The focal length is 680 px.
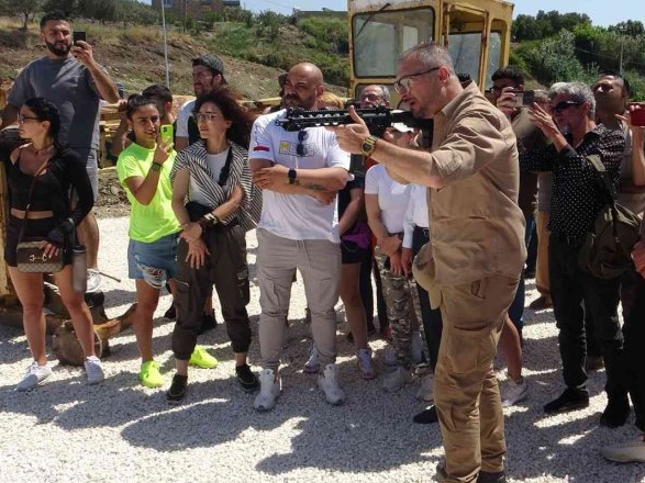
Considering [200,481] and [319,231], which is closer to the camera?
[200,481]

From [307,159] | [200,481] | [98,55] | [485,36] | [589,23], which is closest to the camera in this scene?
[200,481]

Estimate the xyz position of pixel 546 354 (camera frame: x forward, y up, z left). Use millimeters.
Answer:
(4976, -846, -1682)

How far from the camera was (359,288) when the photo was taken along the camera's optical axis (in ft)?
16.5

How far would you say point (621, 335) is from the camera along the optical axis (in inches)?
145

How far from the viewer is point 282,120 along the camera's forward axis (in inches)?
111

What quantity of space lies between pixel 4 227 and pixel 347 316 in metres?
2.92

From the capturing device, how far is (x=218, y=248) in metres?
4.33

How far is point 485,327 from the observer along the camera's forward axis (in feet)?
9.62

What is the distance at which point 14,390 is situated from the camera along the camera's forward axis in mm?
4651

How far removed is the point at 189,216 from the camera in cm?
432

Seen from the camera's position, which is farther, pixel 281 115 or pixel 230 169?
pixel 230 169

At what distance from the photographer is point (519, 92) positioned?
4.20m

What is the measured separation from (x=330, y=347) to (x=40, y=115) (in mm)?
2355

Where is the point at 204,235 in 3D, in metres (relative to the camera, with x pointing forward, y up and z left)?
(4.31, 0.04, 0.73)

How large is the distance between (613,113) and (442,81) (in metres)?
2.13

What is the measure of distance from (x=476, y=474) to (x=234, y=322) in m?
1.98

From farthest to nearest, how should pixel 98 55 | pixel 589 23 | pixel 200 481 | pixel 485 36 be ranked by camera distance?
pixel 589 23 > pixel 98 55 > pixel 485 36 > pixel 200 481

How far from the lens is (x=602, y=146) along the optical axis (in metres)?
3.70

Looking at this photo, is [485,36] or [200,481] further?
[485,36]

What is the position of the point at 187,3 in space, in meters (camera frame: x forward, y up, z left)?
(66.67, 22.96, 12.97)

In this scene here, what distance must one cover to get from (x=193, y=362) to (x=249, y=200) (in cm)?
130

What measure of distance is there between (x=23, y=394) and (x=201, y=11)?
68.0 metres
